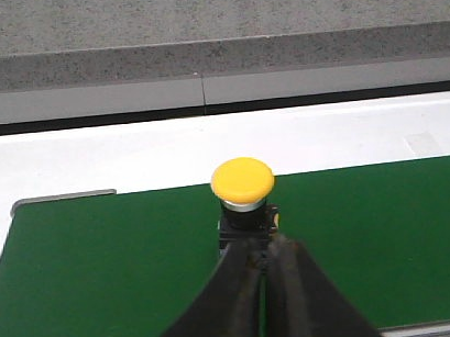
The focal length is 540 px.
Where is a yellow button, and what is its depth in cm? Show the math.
Pixel: (242, 181)
Edge pixels: (211, 180), (273, 180)
Size in the image = 273 - 211 = 62 px
Real size ≈ 3.8 cm
Depth = focal length * real size / size in the image = 540 * 3.8 / 62 = 33.1 cm
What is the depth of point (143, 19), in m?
0.61
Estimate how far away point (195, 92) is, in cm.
61.4
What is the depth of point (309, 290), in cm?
8.6
